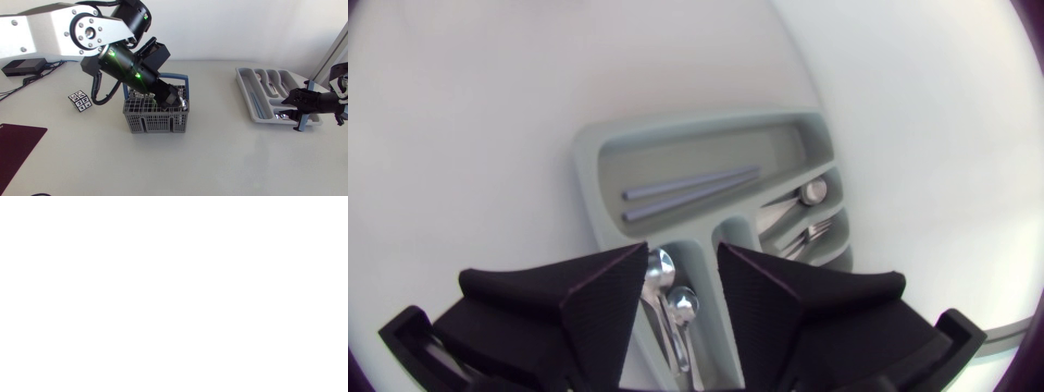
Input: Let me check the distance from the spot at pixel (x=661, y=196) to the tray at (x=589, y=180). In millimeters, please. Roughly is fine.
Output: 74 mm
Input: Report the depth value at the tray at (x=589, y=180). In millimeters, please. Roughly is fine.
Output: 147 mm
Input: Camera-to-spot at pixel (x=543, y=164) range in millimeters? Roughly is fine.
Output: 158 mm
Input: Find the depth of the spot at pixel (x=661, y=196). In millimeters, please. Roughly is fine.
Output: 208 mm
Input: closer one? the spot at pixel (x=772, y=126) / the spot at pixel (x=762, y=193)
Output: the spot at pixel (x=762, y=193)
Input: what depth is the spot at pixel (x=883, y=90) at
In millimeters, please. Roughly is fine.
Output: 376 mm
Input: the depth at the spot at pixel (x=511, y=90) in millimeters? Roughly is fine.
Output: 147 mm
Input: What is the distance between the camera and the spot at pixel (x=635, y=90) in millimeters? Roughly is fine.
Output: 213 mm
